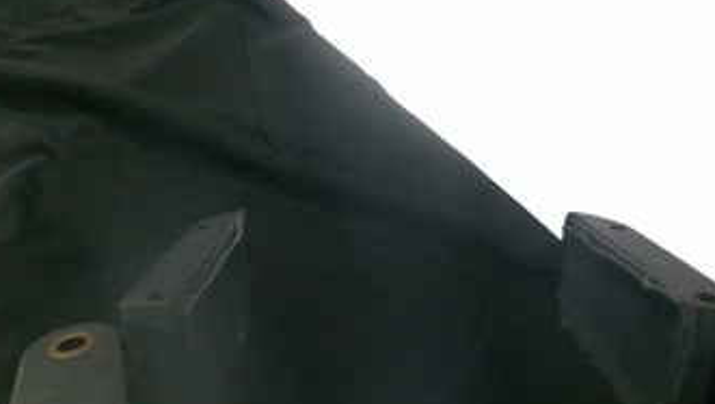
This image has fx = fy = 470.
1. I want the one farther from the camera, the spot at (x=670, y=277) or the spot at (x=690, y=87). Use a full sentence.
Between the spot at (x=670, y=277) and the spot at (x=690, y=87), the object deeper in the scene is the spot at (x=690, y=87).
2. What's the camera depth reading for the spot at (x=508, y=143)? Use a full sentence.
In this image, the depth of the spot at (x=508, y=143) is roughly 19.8 cm.
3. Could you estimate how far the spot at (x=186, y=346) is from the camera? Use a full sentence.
The spot at (x=186, y=346) appears at a camera distance of 6.6 cm.
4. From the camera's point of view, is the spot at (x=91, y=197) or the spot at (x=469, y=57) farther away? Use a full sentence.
Ranking the spot at (x=469, y=57) and the spot at (x=91, y=197) by depth, the farther comes out as the spot at (x=469, y=57).
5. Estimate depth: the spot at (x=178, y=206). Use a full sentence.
From where the picture was taken, the spot at (x=178, y=206) is about 18.0 cm away.
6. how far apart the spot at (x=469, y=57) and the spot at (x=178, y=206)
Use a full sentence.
The direct distance between the spot at (x=469, y=57) and the spot at (x=178, y=206) works out to 15.3 cm.
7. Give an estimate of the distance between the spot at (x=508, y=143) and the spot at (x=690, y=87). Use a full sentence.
The distance from the spot at (x=508, y=143) to the spot at (x=690, y=87) is 9.0 cm.
